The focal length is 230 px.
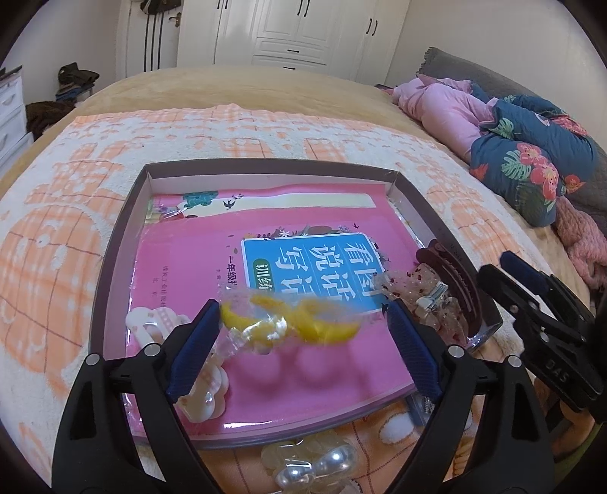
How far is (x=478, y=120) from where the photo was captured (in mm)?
568

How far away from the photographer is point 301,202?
244 mm

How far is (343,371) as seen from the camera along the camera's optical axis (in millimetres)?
137

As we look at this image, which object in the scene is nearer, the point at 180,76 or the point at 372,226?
the point at 372,226

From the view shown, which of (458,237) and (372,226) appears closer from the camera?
(372,226)

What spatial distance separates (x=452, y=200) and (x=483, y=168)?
33.9cm

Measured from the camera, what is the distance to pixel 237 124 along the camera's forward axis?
0.35m

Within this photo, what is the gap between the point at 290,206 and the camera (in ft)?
0.78

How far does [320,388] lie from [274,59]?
262.5cm

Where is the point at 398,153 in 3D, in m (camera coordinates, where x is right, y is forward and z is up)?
(0.196, 0.428, 0.182)

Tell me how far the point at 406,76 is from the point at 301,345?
2797 millimetres

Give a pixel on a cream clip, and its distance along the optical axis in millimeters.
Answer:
(152, 323), 105 millimeters

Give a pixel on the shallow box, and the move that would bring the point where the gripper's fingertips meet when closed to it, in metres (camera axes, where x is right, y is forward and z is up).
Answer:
(125, 228), offset (-0.138, 0.013, 0.045)

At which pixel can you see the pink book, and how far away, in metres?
(197, 258), 0.171 metres

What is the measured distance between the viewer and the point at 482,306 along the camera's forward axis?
6.61 inches

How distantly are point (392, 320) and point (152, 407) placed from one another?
10.1 cm

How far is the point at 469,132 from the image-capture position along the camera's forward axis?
56.3cm

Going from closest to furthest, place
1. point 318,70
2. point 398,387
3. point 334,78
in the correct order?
point 398,387, point 334,78, point 318,70

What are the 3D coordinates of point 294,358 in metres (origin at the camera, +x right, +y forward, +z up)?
(-0.006, 0.137, -0.075)

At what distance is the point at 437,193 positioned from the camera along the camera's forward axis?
1.116ft
